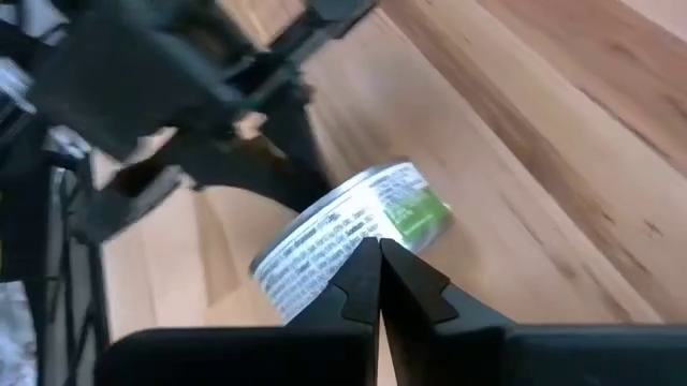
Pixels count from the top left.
In camera coordinates, pixel (50,314) has a depth of 1788 mm.
Pixel (136,208) lies at a distance from pixel (639,55) of about 251 mm.
The camera sees pixel (319,202) at a depth of 131 mm.
The estimated depth of pixel (434,286) from the camera is 73 mm.
The straight-line distance between pixel (300,194) and pixel (434,286) is 114 mm.
The estimated depth of pixel (300,194) from the camera is 177 mm.
